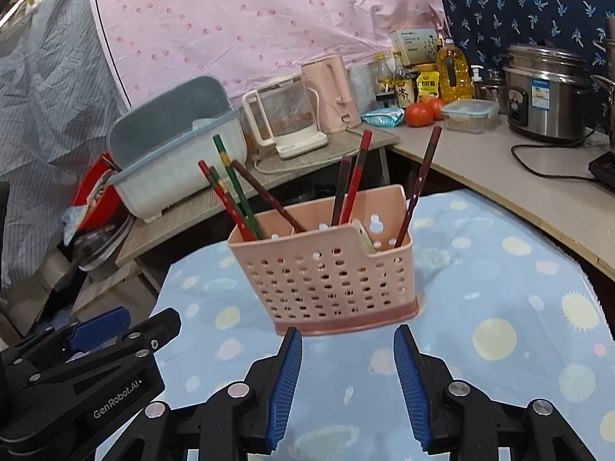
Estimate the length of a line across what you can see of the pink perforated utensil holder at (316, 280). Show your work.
Physical span: about 18.0 cm
Opposite edges: (250, 283), (411, 250)
Span in pixels = sqrt((411 - 250)^2 + (283 - 250)^2) = 164 px
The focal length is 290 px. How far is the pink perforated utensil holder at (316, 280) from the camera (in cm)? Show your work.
Depth = focal length * physical span / span in pixels = 290 * 18.0 / 164 = 31.8 cm
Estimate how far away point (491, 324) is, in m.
0.304
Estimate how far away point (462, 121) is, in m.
0.685
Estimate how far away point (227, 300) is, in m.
0.446
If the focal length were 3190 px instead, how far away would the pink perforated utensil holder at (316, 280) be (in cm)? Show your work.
Depth = focal length * physical span / span in pixels = 3190 * 18.0 / 164 = 350.1 cm
